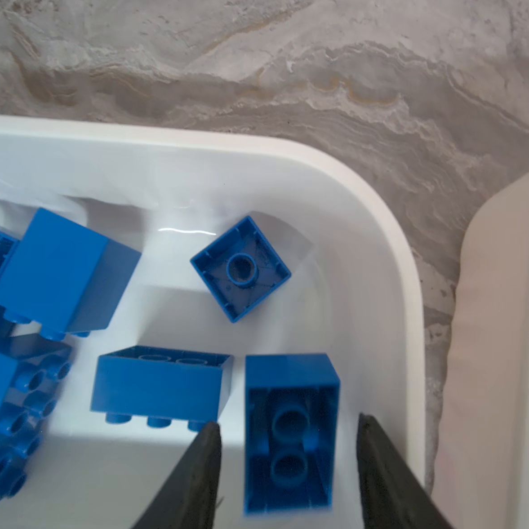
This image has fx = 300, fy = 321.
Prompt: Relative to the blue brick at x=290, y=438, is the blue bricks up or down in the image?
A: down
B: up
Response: B: up

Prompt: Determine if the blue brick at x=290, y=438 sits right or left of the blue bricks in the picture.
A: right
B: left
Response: A: right

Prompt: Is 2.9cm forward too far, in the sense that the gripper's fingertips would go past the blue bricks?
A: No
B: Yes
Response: A: No

